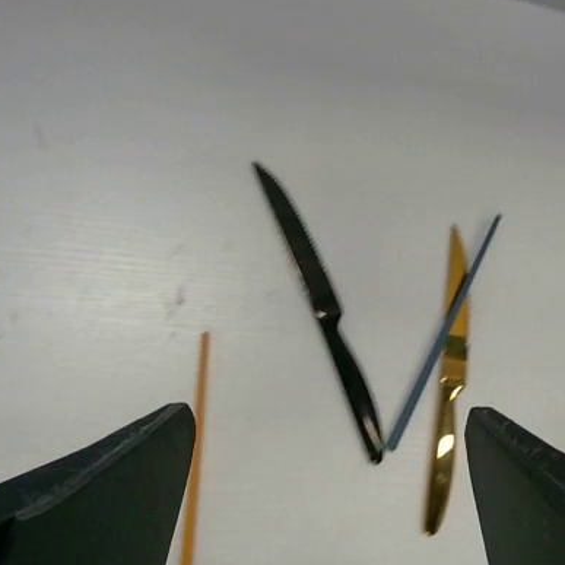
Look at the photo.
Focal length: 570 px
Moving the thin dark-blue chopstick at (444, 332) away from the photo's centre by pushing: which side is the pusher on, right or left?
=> Left
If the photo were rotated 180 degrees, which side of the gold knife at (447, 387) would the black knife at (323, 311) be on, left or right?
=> Right
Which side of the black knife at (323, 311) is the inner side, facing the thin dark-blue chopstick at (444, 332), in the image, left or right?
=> Right
